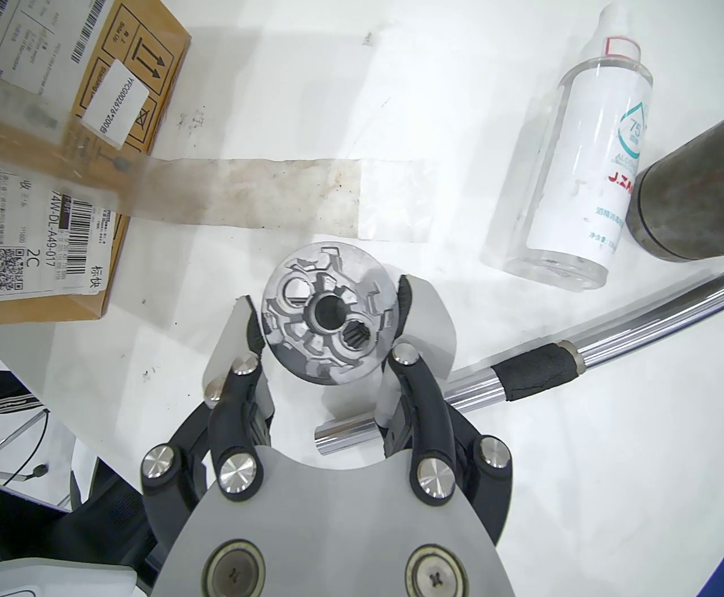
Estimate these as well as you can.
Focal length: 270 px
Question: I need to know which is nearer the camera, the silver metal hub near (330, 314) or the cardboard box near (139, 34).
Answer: The silver metal hub

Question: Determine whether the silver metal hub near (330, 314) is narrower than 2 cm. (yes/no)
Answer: No

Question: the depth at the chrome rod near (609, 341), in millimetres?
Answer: Roughly 120 mm

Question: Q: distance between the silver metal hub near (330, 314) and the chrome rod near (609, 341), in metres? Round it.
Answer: Roughly 0.13 m

